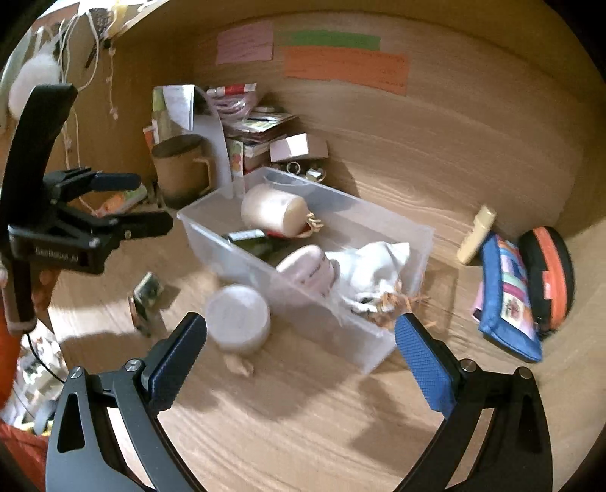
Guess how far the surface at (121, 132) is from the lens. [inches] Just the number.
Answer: 12.5
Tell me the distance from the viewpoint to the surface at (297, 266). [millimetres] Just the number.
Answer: 214
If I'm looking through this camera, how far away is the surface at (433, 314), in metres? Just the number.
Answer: 0.246
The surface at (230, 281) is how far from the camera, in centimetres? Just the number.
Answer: 26.1
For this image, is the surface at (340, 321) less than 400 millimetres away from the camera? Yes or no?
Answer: yes
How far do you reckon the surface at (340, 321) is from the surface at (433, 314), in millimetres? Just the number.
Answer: 159
